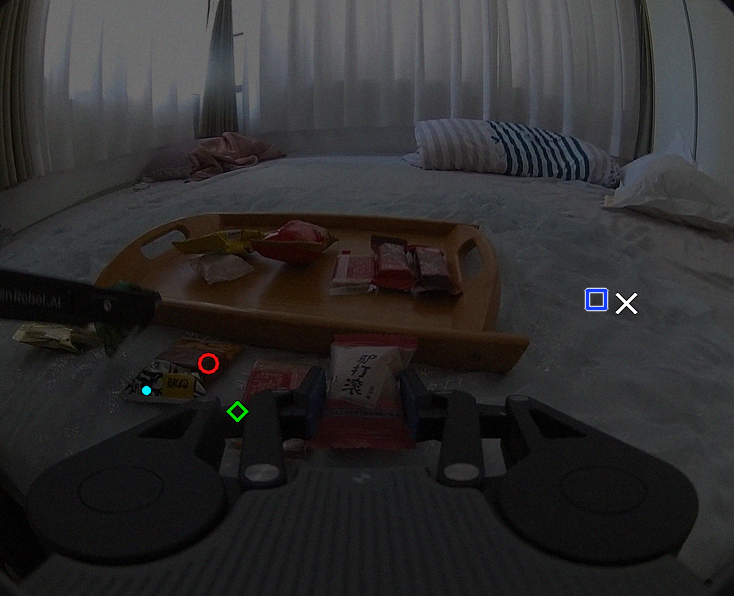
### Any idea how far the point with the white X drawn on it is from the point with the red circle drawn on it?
Looks like 14.0 inches.

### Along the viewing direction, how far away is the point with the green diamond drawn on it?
Roughly 3.5 inches from the viewpoint.

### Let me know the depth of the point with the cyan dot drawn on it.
Roughly 6.2 inches.

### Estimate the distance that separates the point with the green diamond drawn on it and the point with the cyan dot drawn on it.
That's roughly 4.4 inches.

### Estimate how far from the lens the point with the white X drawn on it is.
Close to 10.3 inches.

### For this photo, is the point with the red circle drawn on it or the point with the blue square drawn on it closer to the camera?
Should be the point with the red circle drawn on it.

